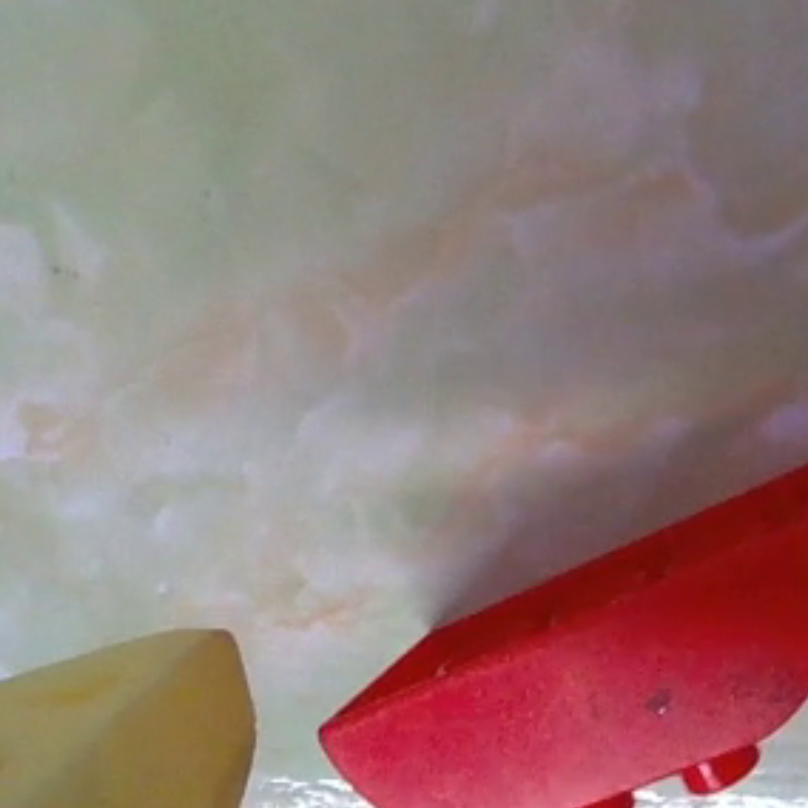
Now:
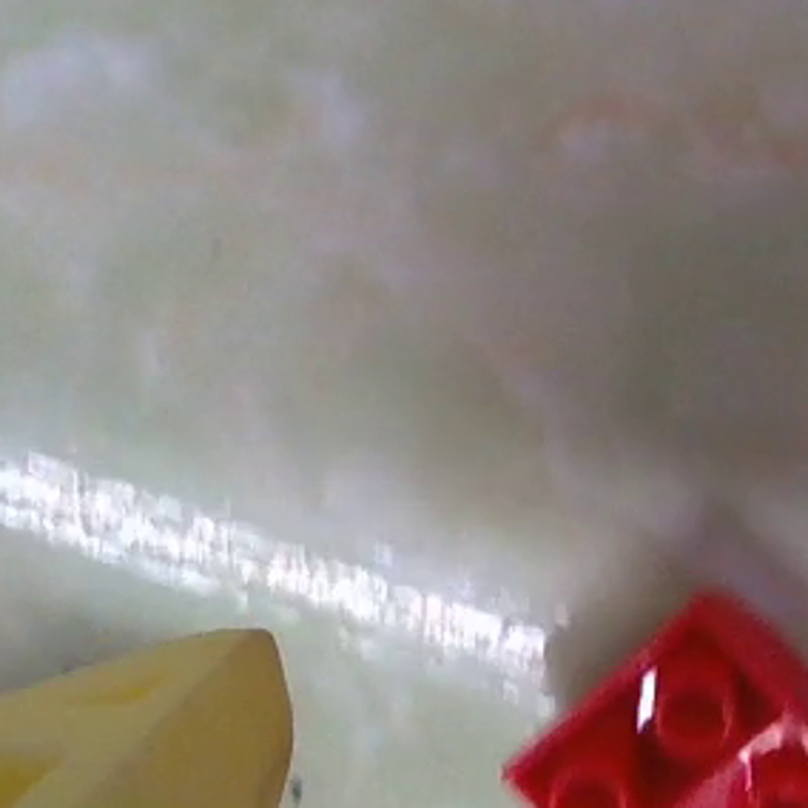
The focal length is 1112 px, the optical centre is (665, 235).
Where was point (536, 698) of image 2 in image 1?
out of view
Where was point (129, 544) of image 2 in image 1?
out of view
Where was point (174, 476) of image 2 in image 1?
out of view
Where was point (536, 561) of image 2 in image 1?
out of view
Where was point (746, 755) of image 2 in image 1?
out of view
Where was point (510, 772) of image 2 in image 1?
out of view
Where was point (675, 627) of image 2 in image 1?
out of view
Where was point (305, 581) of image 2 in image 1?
out of view
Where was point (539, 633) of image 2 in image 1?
out of view
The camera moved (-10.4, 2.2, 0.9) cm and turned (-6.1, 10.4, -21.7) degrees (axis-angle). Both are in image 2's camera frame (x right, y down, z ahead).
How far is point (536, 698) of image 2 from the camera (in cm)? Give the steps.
Same point in image 1: out of view, so can't triangulate
Depth by eye ≈ 14.7 cm
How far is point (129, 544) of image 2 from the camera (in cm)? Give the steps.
Same point in image 1: out of view, so can't triangulate
Depth by eye ≈ 14.8 cm
